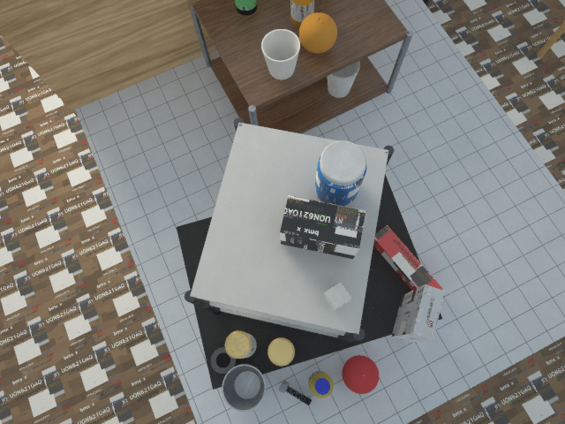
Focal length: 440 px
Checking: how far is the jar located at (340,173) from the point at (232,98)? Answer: 0.589 m.
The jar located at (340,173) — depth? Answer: 0.677 m.
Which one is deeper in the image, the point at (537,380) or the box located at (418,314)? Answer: The point at (537,380).
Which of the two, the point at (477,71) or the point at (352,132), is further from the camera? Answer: The point at (477,71).
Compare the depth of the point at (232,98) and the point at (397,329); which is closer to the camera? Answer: The point at (397,329).
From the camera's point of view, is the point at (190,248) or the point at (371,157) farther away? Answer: The point at (190,248).
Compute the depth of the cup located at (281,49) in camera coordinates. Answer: 0.925 m.
